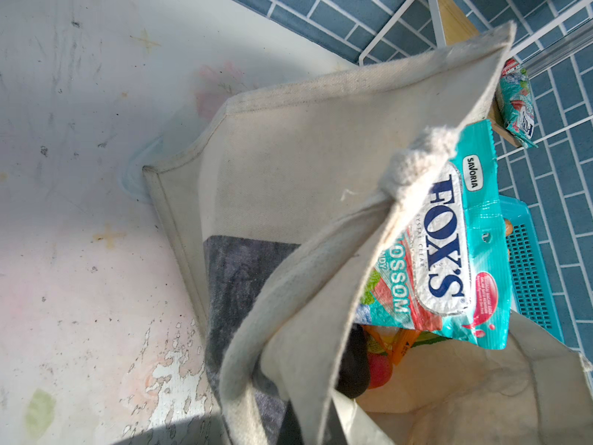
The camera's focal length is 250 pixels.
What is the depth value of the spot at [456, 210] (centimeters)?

~14.3 cm

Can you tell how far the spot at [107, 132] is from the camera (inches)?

~10.7 in

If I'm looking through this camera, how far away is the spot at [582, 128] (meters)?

~0.581 m

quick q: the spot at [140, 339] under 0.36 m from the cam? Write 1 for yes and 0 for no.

1

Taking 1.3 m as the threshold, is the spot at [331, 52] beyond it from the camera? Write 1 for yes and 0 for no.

0

